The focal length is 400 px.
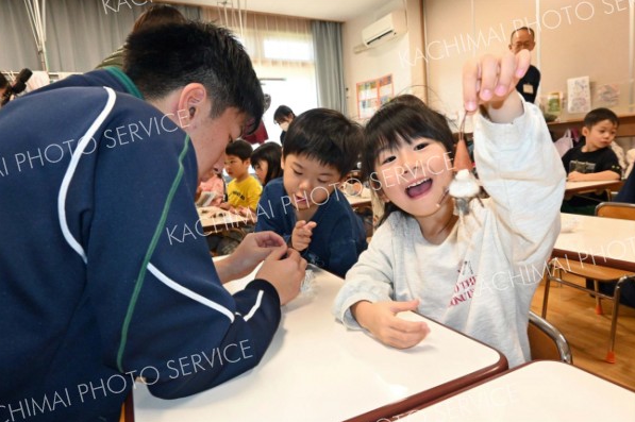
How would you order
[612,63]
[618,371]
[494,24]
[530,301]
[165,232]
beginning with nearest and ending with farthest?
1. [165,232]
2. [530,301]
3. [618,371]
4. [612,63]
5. [494,24]

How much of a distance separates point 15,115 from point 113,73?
246 mm

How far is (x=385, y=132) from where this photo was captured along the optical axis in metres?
1.08

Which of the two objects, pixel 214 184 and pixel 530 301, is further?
pixel 214 184

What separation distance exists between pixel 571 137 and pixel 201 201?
12.7 ft

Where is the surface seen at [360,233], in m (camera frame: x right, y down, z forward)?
(0.17, 0.09, 1.61)

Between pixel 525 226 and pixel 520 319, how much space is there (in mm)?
295

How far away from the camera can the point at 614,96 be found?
13.0 feet

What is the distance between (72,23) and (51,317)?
5.98 metres

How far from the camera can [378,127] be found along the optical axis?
110 centimetres

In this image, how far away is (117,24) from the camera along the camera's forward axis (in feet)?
17.8

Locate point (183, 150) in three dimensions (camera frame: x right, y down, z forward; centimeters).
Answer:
(-20, -9, 59)

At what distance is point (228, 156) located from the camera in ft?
12.0

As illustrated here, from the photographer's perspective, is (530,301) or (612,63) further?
(612,63)

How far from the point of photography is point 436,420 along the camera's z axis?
500 millimetres

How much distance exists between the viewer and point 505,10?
15.5 ft

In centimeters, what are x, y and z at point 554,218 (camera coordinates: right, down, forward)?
(47, 1, 79)

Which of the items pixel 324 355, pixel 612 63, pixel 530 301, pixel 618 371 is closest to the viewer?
pixel 324 355

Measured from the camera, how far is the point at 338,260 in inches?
58.2

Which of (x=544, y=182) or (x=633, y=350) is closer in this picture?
(x=544, y=182)

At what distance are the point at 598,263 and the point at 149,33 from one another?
4.73 feet

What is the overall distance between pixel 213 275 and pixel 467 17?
5660 millimetres

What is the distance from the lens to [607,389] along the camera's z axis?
53 centimetres
